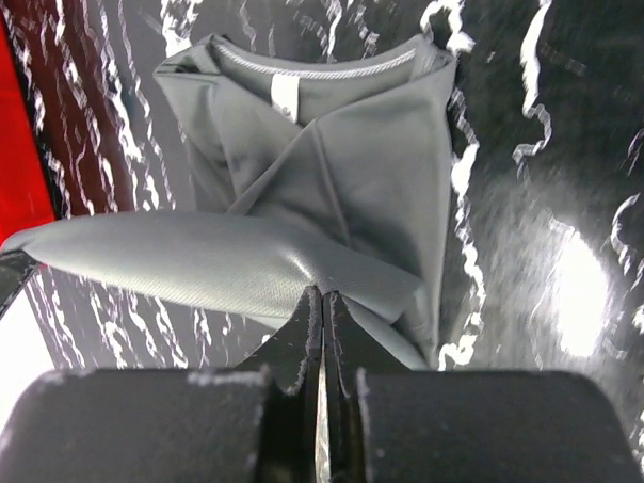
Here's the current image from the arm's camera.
Judging by eye, pixel (170, 89) is 32 centimeters from the camera.
In this image, the depth of pixel (161, 29) is roughly 34 centimeters.
The camera is separated from pixel (389, 449) by 3 centimeters.
The range from the camera to pixel (446, 47) is 23 centimeters.
Judging by eye, pixel (636, 453) is 25 centimeters from the camera.
